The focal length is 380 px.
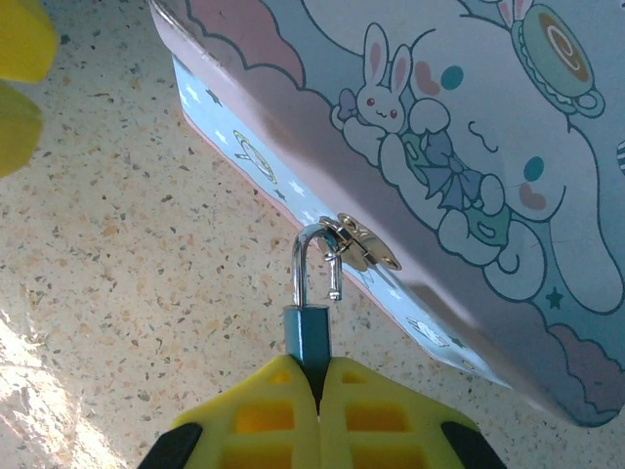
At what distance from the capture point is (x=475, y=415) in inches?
7.10

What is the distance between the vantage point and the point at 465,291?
9.9 cm

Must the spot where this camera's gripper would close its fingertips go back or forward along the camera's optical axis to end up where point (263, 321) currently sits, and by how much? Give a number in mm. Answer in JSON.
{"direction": "forward", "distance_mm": 66}

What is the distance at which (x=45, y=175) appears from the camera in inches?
5.64

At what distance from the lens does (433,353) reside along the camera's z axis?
16.8cm

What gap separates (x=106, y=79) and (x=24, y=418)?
5.14 inches

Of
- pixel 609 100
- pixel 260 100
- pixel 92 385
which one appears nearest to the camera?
pixel 260 100

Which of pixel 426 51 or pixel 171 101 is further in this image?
pixel 171 101

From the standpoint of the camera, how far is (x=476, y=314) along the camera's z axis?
0.328 feet

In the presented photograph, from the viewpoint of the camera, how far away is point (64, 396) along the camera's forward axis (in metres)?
0.139

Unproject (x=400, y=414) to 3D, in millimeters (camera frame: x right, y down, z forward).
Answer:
(16, 32, 69)

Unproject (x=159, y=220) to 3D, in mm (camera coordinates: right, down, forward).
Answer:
(-62, -7, 152)

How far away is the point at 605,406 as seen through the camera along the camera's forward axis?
108mm

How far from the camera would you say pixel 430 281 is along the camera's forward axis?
0.099 m

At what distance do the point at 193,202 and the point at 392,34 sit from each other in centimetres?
9.8

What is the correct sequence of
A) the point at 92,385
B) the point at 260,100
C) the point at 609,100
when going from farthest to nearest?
the point at 92,385, the point at 609,100, the point at 260,100

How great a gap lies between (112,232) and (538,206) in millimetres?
147

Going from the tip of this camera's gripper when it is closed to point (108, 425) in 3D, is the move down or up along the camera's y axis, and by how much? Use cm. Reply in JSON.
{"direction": "down", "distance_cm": 3.5}

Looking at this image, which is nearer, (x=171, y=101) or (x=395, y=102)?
(x=395, y=102)

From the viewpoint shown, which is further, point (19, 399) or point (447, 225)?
point (19, 399)

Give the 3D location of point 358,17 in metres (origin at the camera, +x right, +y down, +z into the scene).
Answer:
(0.012, -0.057, 0.097)

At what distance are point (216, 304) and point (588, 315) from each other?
12.7 cm

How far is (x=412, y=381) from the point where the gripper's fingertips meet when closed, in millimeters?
97

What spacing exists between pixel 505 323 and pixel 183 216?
12.1 centimetres

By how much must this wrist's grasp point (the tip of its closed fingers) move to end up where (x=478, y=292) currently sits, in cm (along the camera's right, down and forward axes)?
(4.2, -2.0, 0.7)

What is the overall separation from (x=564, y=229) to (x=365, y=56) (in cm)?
7.4

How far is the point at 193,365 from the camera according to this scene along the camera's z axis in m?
0.151
